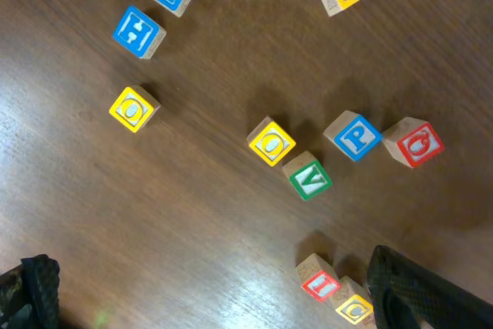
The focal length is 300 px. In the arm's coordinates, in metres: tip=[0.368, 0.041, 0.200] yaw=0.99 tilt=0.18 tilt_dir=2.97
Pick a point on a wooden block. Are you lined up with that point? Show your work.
Wooden block: at (271, 143)
Spot straight below the gripper: (219, 139)
Gap right in the image ~ 0.048 m
Gap up in the image ~ 0.004 m
Image right, in the arm's axes = (cos(yaw), sin(yaw)) = (cos(0.99), sin(0.99)) = (0.549, 0.836)
Image up, in the arm's axes = (-sin(yaw), cos(yaw)) = (-0.836, 0.549)
Move = gap right * image right + gap up * image up = 0.048 * (0.549, 0.836) + 0.004 * (-0.836, 0.549) = (0.023, 0.042) m
New position = tip + move = (0.368, 0.041) + (0.023, 0.042) = (0.391, 0.083) m
Length of the move = sqrt(0.023**2 + 0.042**2) = 0.048 m
Lined up (within 0.02 m)? 0.048 >= 0.02, so no
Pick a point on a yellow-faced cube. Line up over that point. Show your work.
Yellow-faced cube: at (135, 106)
Spot straight below the gripper: (219, 139)
Gap right in the image ~ -0.072 m
Gap up in the image ~ 0.034 m
Image right, in the arm's axes = (cos(yaw), sin(yaw)) = (cos(0.99), sin(0.99)) = (0.549, 0.836)
Image up, in the arm's axes = (-sin(yaw), cos(yaw)) = (-0.836, 0.549)
Move = gap right * image right + gap up * image up = -0.072 * (0.549, 0.836) + 0.034 * (-0.836, 0.549) = (-0.068, -0.042) m
New position = tip + move = (0.368, 0.041) + (-0.068, -0.042) = (0.300, -0.001) m
Length of the move = sqrt((-0.068)**2 + (-0.042)**2) = 0.080 m
Lined up to begin with (within 0.02 m)? 0.080 >= 0.02, so no
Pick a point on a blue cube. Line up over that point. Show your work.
Blue cube: at (140, 33)
Spot straight below the gripper: (219, 139)
Gap right in the image ~ -0.065 m
Gap up in the image ~ 0.094 m
Image right, in the arm's axes = (cos(yaw), sin(yaw)) = (cos(0.99), sin(0.99)) = (0.549, 0.836)
Image up, in the arm's axes = (-sin(yaw), cos(yaw)) = (-0.836, 0.549)
Move = gap right * image right + gap up * image up = -0.065 * (0.549, 0.836) + 0.094 * (-0.836, 0.549) = (-0.114, -0.003) m
New position = tip + move = (0.368, 0.041) + (-0.114, -0.003) = (0.254, 0.038) m
Length of the move = sqrt((-0.114)**2 + (-0.003)**2) = 0.114 m
Lined up to begin with (within 0.02 m)? 0.114 >= 0.02, so no
